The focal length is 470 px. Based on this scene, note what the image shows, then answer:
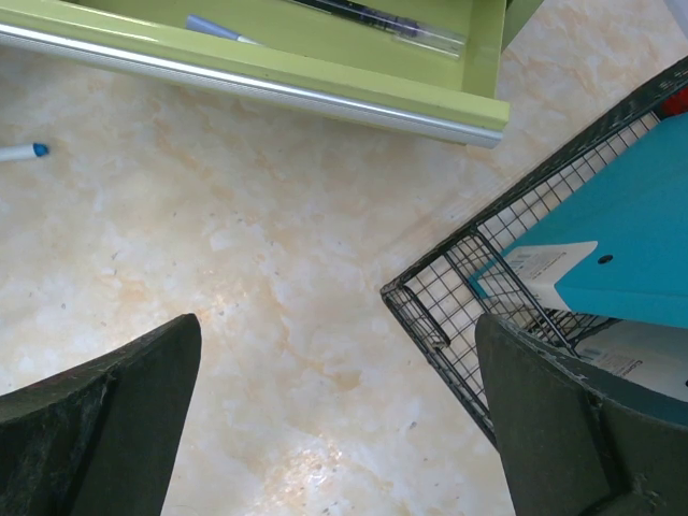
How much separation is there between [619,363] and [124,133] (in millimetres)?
373

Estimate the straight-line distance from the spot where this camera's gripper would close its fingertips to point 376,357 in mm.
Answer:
196

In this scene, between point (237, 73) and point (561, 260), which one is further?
point (561, 260)

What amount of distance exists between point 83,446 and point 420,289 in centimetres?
28.5

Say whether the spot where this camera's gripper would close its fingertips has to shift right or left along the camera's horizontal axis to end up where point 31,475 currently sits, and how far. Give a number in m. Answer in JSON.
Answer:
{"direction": "left", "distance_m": 0.044}

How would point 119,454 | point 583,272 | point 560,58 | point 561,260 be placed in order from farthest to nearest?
1. point 560,58
2. point 561,260
3. point 583,272
4. point 119,454

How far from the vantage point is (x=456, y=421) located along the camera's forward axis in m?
0.338

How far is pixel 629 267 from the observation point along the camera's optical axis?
228 mm

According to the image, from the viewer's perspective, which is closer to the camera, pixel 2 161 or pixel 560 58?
pixel 2 161

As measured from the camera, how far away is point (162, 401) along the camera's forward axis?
4.59 inches

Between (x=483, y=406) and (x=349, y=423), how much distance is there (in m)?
0.093

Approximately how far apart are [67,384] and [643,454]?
9.9 centimetres

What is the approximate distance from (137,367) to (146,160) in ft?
0.883

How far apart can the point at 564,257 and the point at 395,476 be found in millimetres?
189

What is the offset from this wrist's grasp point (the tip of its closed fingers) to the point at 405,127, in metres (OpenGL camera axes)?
(0.034, 0.089, -0.091)

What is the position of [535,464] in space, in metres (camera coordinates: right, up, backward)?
(0.043, -0.046, -0.102)

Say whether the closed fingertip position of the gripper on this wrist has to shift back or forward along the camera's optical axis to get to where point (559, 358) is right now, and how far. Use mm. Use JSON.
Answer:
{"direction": "back", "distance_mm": 45}

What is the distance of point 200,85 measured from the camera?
0.227 metres

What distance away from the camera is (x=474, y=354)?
1.131 feet

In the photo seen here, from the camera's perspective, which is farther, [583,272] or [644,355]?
[644,355]

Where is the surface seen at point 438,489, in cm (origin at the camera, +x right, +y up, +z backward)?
(6.7, -16.6, -32.9)

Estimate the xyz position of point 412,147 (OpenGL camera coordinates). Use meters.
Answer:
(0.054, 0.087, -0.366)

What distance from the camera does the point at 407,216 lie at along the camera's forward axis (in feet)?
1.171

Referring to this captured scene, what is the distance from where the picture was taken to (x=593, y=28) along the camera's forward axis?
40.9 centimetres

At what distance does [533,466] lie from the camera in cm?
10.4

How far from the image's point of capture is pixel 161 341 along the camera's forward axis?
0.117m

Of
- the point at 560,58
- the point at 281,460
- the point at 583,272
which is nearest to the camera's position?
the point at 583,272
